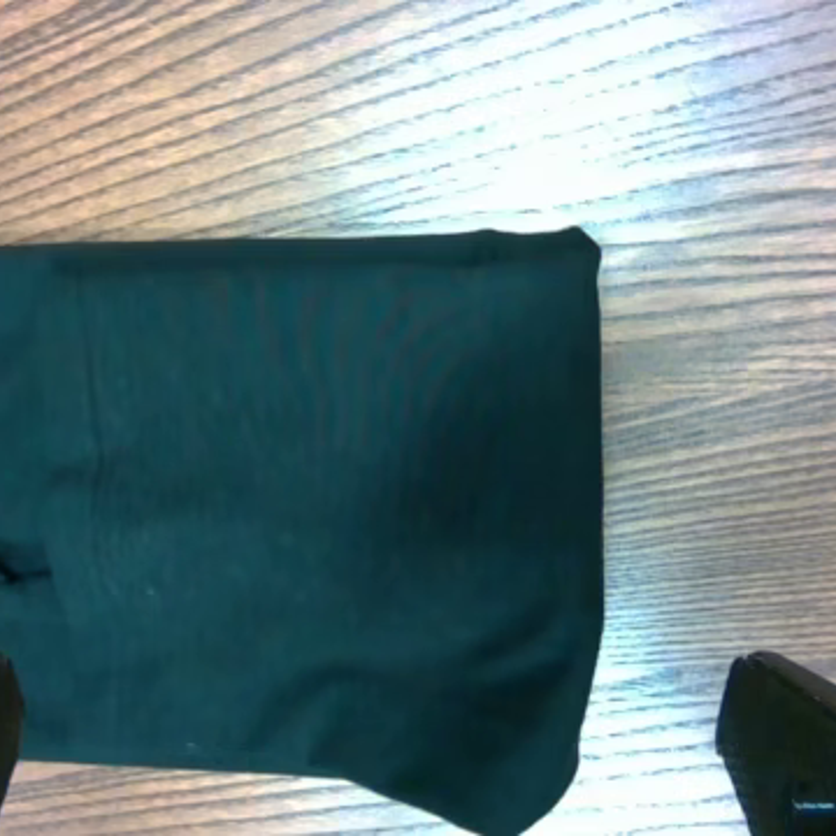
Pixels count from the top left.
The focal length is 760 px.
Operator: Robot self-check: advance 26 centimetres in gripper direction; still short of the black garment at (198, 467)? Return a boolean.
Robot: false
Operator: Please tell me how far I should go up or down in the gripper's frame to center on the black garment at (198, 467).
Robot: 5.7 centimetres down
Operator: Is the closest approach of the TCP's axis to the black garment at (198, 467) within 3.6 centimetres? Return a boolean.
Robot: false
